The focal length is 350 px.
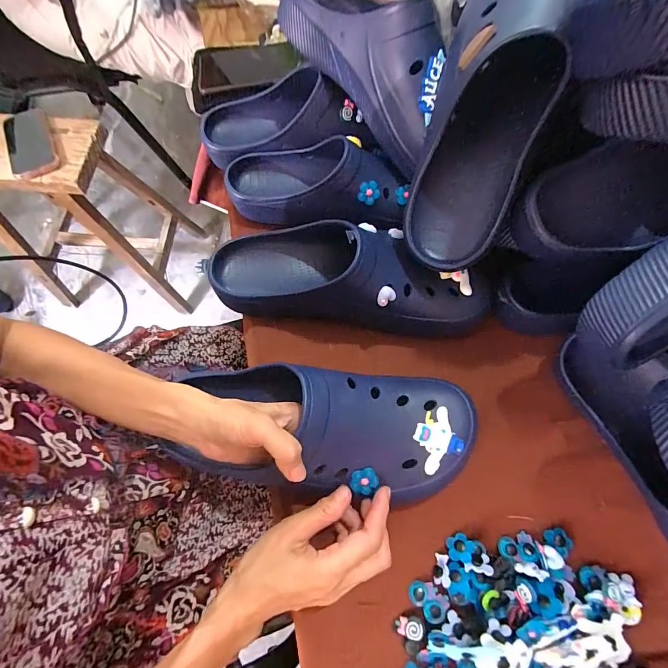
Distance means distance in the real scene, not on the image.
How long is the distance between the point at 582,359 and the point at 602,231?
0.12 meters

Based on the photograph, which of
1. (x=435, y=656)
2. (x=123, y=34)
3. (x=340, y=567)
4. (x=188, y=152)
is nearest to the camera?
(x=340, y=567)

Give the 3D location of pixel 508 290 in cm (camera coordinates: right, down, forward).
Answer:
(18.8, -4.6, 38.0)

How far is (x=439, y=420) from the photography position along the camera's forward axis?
316 mm

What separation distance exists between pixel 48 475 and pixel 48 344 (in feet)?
0.41

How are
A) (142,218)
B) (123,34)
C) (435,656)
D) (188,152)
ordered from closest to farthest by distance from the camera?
(435,656), (123,34), (142,218), (188,152)

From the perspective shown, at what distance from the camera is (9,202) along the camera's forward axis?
1268 mm

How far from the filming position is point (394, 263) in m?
0.35

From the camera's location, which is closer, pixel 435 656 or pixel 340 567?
pixel 340 567

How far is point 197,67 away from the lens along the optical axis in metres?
0.58

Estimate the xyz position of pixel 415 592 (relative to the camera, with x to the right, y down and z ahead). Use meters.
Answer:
(0.076, 0.242, 0.328)

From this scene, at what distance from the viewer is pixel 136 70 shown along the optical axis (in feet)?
2.93

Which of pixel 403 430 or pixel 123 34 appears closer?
pixel 403 430

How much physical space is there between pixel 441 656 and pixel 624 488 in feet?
0.82

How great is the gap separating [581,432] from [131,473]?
1.562ft

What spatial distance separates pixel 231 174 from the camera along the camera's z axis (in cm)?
45.5

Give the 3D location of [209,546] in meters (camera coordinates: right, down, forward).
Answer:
(-0.140, 0.239, 0.395)

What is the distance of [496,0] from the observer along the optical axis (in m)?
0.28

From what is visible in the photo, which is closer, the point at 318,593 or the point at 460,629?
the point at 318,593

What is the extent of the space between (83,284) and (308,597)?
1340 millimetres

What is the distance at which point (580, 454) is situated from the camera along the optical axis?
0.38m

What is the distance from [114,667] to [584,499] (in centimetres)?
48.8

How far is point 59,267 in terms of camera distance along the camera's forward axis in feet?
3.86
